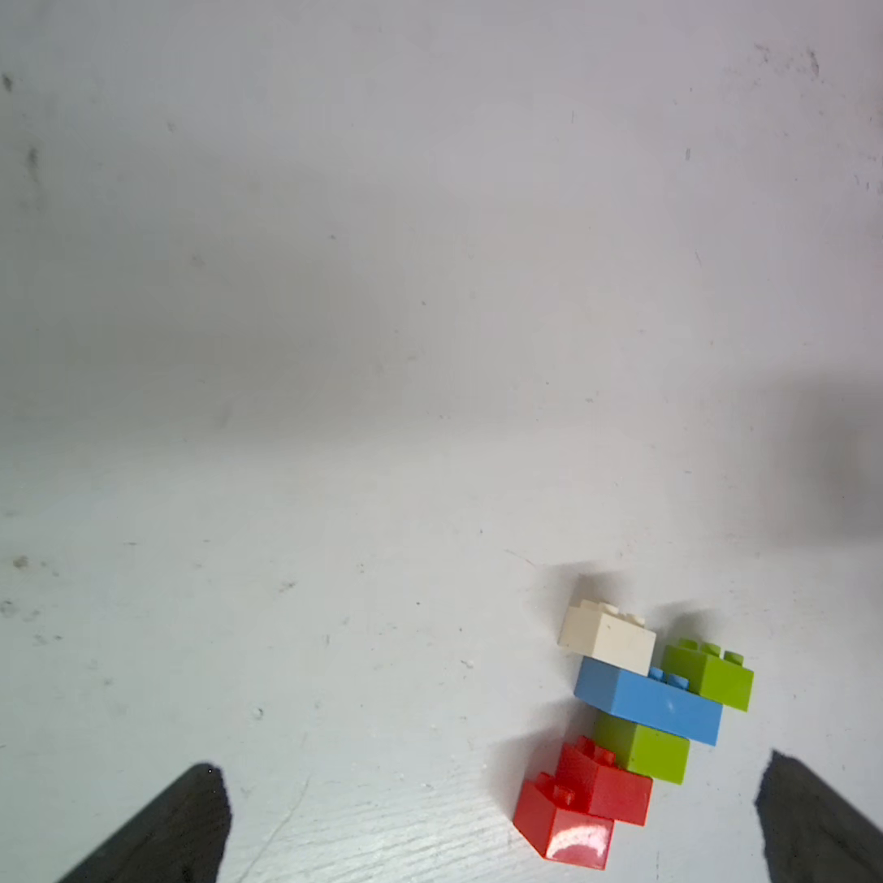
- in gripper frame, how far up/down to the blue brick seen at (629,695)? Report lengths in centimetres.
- 10.0 cm down
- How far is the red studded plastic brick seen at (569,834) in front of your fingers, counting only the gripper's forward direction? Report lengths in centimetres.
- 8.1 cm
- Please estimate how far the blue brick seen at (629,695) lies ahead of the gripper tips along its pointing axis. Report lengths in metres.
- 0.113 m
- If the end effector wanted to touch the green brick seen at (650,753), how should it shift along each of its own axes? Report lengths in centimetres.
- 6.8 cm right, 12.4 cm down, 10.4 cm forward
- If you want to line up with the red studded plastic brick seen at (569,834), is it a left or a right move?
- right
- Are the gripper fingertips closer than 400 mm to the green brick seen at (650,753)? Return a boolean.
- true
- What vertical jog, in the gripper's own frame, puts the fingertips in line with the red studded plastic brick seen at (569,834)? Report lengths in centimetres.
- 14.2 cm down
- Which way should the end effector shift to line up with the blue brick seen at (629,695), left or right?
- right
